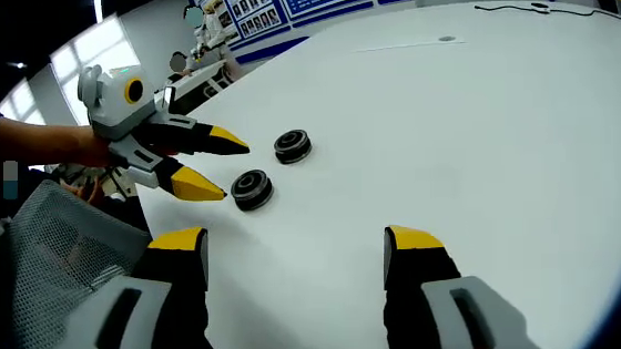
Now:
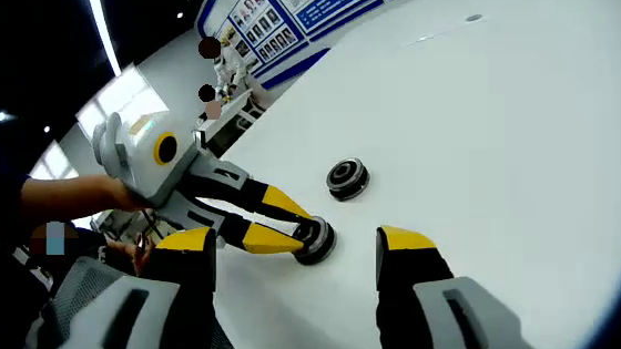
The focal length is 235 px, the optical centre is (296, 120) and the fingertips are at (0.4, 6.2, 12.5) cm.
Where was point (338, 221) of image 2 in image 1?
[278, 179]
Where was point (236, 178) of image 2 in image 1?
[187, 123]
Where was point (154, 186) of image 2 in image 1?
[119, 117]
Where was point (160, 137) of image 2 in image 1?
[130, 79]
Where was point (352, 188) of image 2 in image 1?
[294, 154]
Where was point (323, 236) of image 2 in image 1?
[262, 186]
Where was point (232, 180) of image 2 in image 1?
[184, 124]
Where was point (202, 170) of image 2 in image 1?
[159, 119]
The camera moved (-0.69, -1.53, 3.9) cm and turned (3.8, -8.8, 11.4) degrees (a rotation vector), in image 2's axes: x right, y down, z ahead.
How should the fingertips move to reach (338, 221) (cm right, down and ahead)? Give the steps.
Same point in image 1: (278, 179)
Lens distortion: too large to triangulate
Depth by eye ≈ 20.1 cm
Right of the camera ≈ 3.9 cm
Down from the camera ≈ 9.4 cm
From the fingertips = (right, down, depth) − fingertips = (3.9, 9.4, 20.1) − (0.4, 6.2, 12.5) = (3.5, 3.2, 7.6) cm
Would the fingertips close on that exact spot? no
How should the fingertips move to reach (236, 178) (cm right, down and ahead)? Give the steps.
Same point in image 1: (187, 123)
Lens distortion: small
Corrected for the turn = (187, 123) rotated by (-3.8, 8.8, -11.4) degrees = (232, 155)
Shift in y = 155 − 178 = -23 px
Pixels from centre = 155 − 120 = 35 px
Depth = (focal length × move down − pixels from centre × move ahead) ÷ shift = (235 × (-1.53) − 35 × 3.9) ÷ (-23) = (-359.55 − 136.5) ÷ (-23) = -496.05 ÷ (-23) = 21.6 cm
Right of the camera ≈ -5.7 cm
Down from the camera ≈ 5.7 cm
From the fingertips = (right, down, depth) − fingertips = (-5.7, 5.7, 21.6) − (0.4, 6.2, 12.5) = (-6.1, -0.5, 9.1) cm
Would the fingertips close on that exact spot? no
